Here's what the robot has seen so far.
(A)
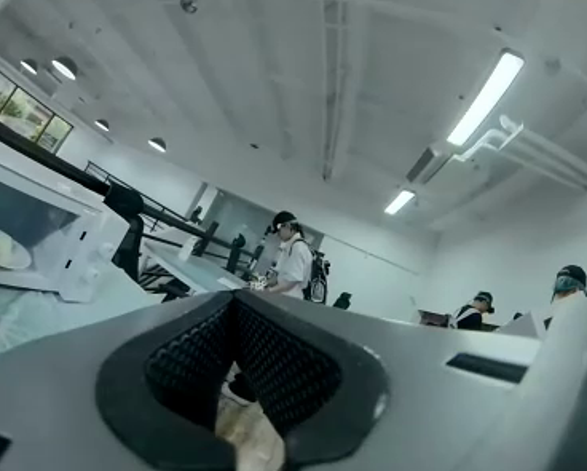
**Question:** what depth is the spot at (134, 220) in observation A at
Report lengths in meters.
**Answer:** Around 1.39 m

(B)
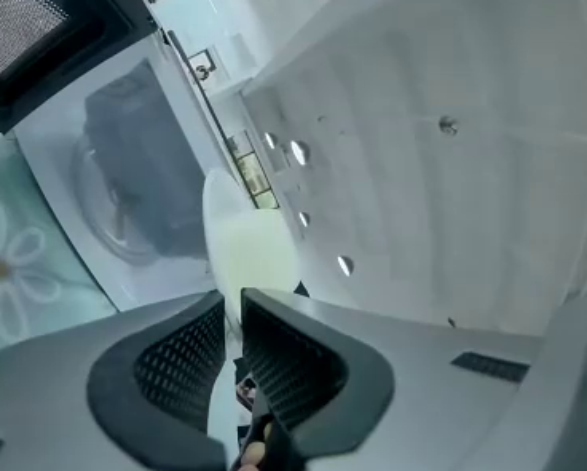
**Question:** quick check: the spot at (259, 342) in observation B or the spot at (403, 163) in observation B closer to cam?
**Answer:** The spot at (259, 342) in observation B

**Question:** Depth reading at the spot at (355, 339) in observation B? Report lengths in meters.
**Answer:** Around 0.08 m

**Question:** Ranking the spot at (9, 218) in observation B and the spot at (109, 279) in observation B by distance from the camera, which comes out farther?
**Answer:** The spot at (109, 279) in observation B

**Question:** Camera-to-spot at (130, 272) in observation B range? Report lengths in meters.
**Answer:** Around 0.32 m

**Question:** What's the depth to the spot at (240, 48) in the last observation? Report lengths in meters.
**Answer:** Around 3.96 m

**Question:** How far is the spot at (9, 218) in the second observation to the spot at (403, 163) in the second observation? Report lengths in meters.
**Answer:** Around 4.40 m

